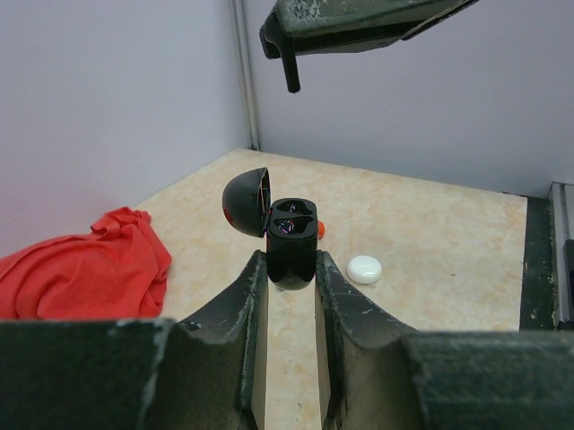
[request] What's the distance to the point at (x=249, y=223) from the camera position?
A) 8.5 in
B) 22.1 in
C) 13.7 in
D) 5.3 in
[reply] D) 5.3 in
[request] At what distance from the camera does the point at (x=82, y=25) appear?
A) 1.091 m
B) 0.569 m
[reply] B) 0.569 m
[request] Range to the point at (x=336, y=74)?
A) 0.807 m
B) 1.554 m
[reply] A) 0.807 m
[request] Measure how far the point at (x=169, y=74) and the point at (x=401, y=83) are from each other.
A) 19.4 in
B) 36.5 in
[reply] A) 19.4 in
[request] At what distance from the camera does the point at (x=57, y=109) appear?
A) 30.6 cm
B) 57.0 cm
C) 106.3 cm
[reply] B) 57.0 cm
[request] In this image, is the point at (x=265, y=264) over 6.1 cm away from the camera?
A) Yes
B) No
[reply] A) Yes
